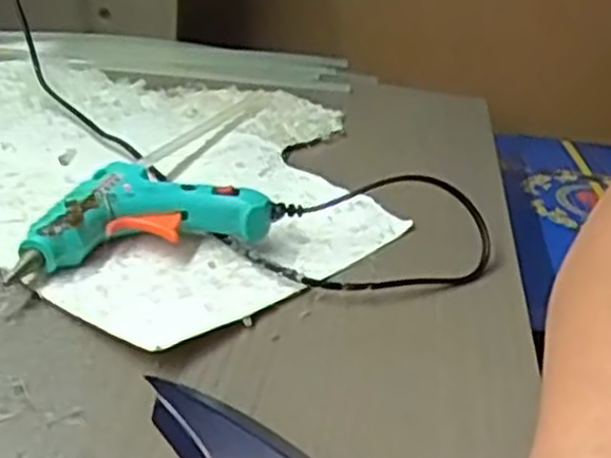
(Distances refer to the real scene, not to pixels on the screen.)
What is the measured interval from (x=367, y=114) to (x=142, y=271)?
369mm

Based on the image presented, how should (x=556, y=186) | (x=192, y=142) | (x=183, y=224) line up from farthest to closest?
1. (x=556, y=186)
2. (x=192, y=142)
3. (x=183, y=224)

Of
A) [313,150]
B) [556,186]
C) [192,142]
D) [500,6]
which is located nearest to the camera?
[192,142]

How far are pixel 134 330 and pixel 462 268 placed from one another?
0.637 feet

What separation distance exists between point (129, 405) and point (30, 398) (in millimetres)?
40

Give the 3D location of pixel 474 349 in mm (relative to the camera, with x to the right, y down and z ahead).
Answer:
(82, 59, 404)

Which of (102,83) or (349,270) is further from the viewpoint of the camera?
(102,83)

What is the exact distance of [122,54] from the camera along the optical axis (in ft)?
2.51

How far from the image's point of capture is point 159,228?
1.448 ft

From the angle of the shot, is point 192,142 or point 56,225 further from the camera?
point 192,142

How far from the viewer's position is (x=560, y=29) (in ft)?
3.35

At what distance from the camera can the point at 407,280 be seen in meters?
0.45

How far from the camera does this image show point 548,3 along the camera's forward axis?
1.03 meters

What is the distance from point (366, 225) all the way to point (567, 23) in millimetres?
638

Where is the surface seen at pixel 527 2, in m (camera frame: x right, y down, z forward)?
(0.274, -0.280, 1.029)

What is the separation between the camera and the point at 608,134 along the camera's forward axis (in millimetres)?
1049

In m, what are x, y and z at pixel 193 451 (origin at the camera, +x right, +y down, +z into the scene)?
(-0.039, 0.077, 0.287)

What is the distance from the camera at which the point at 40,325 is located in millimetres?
389

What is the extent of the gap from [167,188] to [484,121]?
0.40 m

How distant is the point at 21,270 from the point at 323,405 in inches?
6.41

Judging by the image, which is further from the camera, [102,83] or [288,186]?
[102,83]

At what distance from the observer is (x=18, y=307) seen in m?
0.40

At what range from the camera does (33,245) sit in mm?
406
